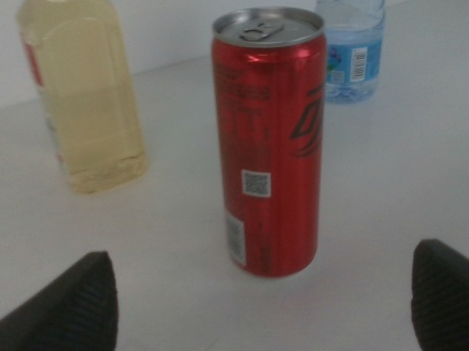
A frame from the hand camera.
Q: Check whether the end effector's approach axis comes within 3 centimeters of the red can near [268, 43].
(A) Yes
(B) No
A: (B) No
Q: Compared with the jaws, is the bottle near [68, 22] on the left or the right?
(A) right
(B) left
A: (B) left
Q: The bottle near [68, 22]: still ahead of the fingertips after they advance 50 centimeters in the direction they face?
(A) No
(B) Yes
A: (A) No
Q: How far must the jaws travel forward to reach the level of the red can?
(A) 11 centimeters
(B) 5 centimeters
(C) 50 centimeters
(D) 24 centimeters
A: (A) 11 centimeters
